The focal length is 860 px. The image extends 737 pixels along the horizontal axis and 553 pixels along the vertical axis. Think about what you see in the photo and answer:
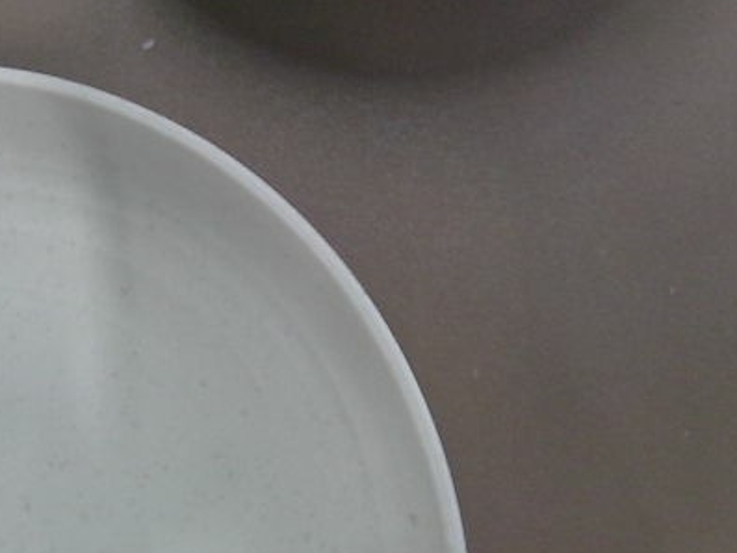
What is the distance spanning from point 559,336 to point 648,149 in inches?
1.69

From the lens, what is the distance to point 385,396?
0.155 metres

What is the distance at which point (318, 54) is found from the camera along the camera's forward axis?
0.600ft

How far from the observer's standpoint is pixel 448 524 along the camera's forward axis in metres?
0.150

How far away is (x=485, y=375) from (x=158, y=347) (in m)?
0.067

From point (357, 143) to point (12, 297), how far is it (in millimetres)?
80

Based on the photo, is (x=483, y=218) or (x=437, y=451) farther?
(x=483, y=218)

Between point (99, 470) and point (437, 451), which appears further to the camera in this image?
point (99, 470)

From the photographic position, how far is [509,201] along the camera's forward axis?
18.1 cm

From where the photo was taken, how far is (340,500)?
0.557 ft

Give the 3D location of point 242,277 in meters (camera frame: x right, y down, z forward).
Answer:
(-0.025, 0.000, 0.167)

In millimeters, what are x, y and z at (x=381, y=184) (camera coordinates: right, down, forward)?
(3, -19, 181)

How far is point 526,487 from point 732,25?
10.5 centimetres

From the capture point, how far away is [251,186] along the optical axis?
0.156 metres

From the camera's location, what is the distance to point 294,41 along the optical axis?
0.601ft

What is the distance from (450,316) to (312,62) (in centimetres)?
6.1

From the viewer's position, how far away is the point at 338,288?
0.152 m

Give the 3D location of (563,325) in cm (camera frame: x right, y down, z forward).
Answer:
(3.9, 1.0, 17.9)

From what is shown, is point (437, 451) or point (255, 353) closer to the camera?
point (437, 451)

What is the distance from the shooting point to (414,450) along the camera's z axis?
153 mm
